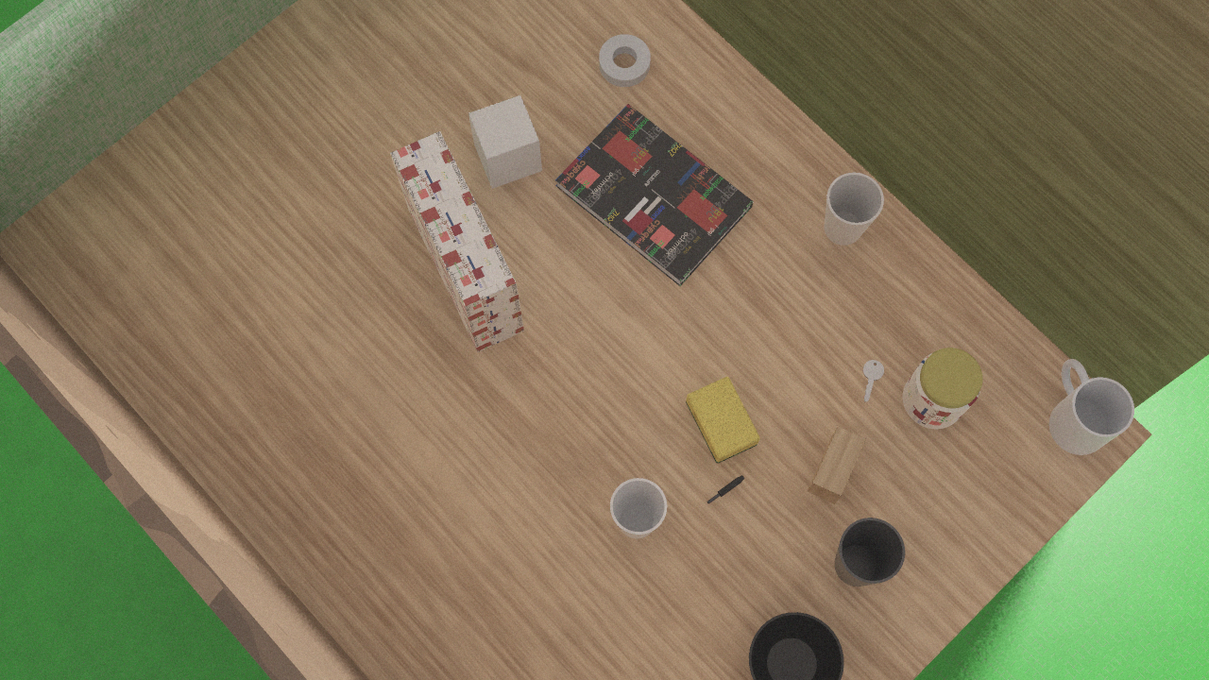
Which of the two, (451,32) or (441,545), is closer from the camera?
(441,545)

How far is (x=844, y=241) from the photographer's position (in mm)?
1821

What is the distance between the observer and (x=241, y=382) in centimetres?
178.3

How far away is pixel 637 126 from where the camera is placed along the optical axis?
186.8 centimetres

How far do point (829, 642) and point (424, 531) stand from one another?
0.492 metres

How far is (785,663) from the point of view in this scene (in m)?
1.678

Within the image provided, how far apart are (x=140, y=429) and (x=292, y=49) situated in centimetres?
58.4

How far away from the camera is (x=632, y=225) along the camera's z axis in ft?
5.993

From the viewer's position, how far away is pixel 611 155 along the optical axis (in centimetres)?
185.6

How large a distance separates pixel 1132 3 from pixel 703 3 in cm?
105.6

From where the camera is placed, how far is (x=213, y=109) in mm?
1895

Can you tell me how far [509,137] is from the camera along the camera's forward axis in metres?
1.783

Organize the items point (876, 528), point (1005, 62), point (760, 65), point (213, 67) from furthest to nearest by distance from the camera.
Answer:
1. point (760, 65)
2. point (1005, 62)
3. point (213, 67)
4. point (876, 528)

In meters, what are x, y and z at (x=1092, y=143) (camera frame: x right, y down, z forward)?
(0.684, -0.276, 2.031)

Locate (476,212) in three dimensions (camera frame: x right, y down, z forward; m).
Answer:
(-0.147, -0.146, 1.660)

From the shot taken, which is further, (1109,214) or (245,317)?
(1109,214)

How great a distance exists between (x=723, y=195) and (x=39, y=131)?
84.1 cm
